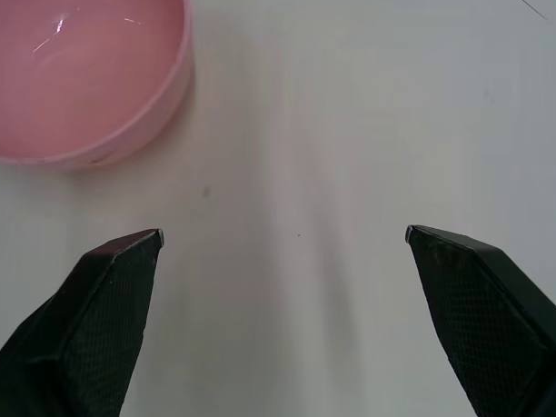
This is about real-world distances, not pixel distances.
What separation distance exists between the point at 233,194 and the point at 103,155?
0.247ft

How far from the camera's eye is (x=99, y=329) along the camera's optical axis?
0.064 m

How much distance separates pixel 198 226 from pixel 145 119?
2.77 inches

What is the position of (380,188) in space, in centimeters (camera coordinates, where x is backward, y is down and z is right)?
(-21.2, -1.2, 6.0)

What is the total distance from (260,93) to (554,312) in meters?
0.201

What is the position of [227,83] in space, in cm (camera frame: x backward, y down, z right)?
(-23.1, -8.1, -3.3)

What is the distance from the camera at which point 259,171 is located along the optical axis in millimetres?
219

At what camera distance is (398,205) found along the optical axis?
0.209 meters

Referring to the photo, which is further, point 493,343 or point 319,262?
point 319,262

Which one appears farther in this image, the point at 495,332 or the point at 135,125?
the point at 135,125

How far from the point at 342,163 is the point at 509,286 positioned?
158 mm

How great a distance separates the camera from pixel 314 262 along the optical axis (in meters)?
0.205

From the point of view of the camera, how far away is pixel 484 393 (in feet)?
0.230

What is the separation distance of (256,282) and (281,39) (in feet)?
0.530

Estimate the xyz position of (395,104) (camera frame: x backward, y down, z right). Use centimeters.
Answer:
(-22.6, -6.5, 7.4)

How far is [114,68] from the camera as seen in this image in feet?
0.721

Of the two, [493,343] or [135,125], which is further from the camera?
[135,125]

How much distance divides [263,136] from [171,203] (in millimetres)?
70

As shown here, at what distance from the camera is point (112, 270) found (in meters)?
0.071

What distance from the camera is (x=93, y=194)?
213 millimetres

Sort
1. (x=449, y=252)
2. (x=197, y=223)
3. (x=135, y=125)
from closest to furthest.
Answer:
(x=449, y=252)
(x=135, y=125)
(x=197, y=223)

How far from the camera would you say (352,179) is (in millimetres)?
215

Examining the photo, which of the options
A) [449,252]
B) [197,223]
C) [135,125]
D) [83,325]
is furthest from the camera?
[197,223]
